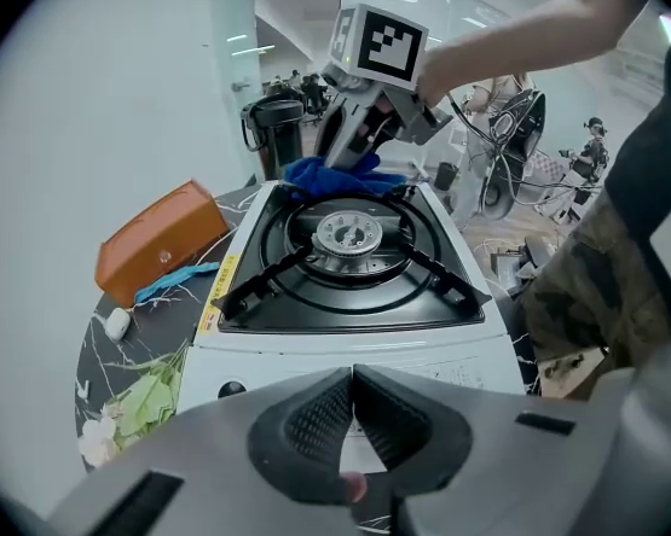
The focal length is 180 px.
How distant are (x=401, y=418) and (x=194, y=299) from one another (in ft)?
0.966

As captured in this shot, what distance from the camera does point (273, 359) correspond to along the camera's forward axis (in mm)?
122

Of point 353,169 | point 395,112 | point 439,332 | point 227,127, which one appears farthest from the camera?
point 227,127

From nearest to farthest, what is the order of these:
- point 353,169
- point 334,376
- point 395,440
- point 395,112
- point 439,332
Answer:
point 395,440 < point 334,376 < point 439,332 < point 395,112 < point 353,169

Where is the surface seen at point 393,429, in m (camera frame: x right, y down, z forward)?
(0.026, 0.077, 0.067)

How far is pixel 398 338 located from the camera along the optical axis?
12.6 cm

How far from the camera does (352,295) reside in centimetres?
14.7

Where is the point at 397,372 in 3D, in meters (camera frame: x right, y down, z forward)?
(0.034, 0.059, 0.090)

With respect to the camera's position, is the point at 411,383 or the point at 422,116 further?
the point at 422,116

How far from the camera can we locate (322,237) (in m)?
0.177

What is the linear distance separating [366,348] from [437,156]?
263.6 cm

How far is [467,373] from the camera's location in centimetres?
9.8

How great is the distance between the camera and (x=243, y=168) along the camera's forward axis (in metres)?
1.634

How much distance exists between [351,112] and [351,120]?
0.011 meters

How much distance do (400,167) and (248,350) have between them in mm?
2766

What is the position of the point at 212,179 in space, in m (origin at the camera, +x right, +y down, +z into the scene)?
(-0.956, -0.686, 1.212)

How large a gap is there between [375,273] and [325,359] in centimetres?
8.0

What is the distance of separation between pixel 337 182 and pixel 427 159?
2566 mm

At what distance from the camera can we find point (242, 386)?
111 mm

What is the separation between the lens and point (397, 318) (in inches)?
5.26

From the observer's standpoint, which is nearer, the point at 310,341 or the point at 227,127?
the point at 310,341

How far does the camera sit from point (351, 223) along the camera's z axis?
7.24 inches

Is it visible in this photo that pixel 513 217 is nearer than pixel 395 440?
No
